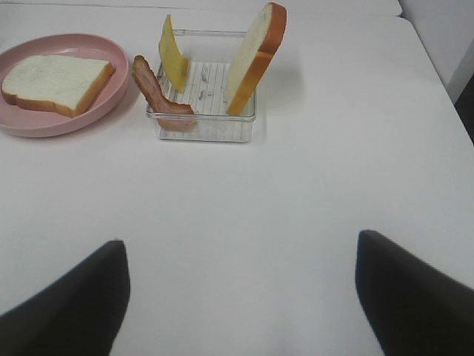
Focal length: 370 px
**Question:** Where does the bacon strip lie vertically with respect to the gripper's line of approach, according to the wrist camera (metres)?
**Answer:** up 0.016 m

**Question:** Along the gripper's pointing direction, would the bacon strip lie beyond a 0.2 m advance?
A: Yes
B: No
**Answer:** A

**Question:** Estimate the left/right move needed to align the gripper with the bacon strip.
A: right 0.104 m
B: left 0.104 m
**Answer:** B

